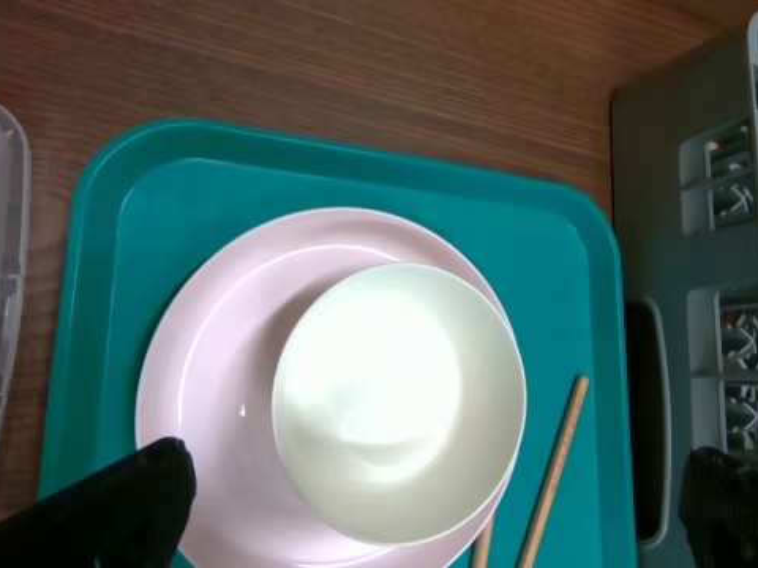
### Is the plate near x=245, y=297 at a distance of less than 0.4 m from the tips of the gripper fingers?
Yes

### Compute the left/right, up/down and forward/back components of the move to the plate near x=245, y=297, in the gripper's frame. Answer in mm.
In the tool frame, the offset from the fingertips to the plate near x=245, y=297 is 89 mm left, 37 mm down and 140 mm forward.

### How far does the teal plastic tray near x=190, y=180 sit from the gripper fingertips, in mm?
Around 206 mm, I'd say.

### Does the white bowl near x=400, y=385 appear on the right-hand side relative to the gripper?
No

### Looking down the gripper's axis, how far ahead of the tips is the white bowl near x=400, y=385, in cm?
14.7 cm along the approach axis.

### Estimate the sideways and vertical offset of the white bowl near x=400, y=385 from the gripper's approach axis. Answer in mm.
Move the gripper 20 mm left and 93 mm down.

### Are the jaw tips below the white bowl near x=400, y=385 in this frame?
Yes.

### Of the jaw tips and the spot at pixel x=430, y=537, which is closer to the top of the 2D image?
The jaw tips are nearer the top of the 2D image than the spot at pixel x=430, y=537.

